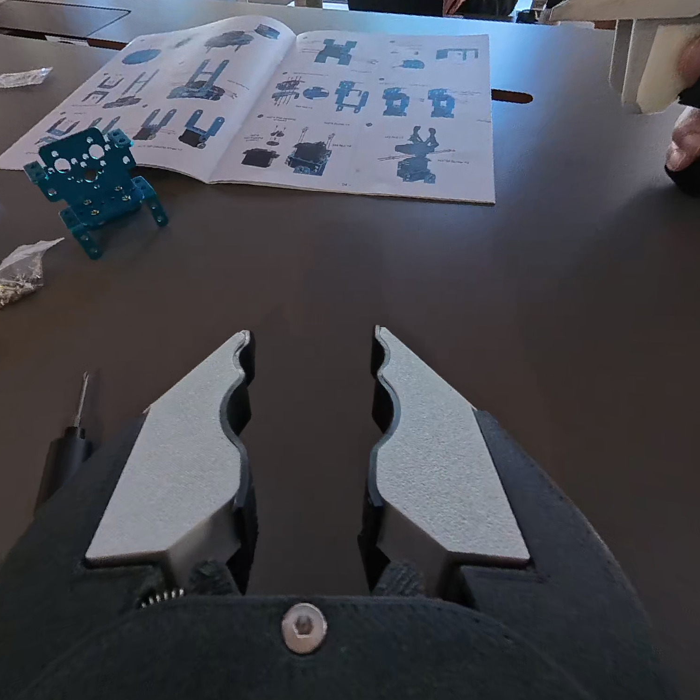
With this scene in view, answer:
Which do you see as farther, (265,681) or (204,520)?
(204,520)

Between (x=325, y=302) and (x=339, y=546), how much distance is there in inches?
5.04

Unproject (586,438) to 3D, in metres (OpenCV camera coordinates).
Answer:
(0.103, 0.039, 0.176)

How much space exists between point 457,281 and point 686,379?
116 millimetres

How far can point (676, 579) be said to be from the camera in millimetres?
145

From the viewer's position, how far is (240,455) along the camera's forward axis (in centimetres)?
7.8

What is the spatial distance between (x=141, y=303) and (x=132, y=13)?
0.552m

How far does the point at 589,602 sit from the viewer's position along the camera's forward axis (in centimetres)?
5.8

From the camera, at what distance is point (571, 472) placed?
0.167 meters

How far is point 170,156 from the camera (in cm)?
28.8

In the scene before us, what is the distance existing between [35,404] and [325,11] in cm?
56.1

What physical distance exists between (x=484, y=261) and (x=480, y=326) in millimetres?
51

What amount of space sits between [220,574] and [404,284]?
19.3 cm

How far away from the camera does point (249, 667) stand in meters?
0.044

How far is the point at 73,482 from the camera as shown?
0.069 meters

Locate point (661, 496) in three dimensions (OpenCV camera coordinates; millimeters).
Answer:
(123, 59, 162)

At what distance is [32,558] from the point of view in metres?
0.056

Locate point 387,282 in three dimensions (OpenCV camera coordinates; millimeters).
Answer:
(20, -40, 228)

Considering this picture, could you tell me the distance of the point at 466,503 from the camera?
0.072 meters
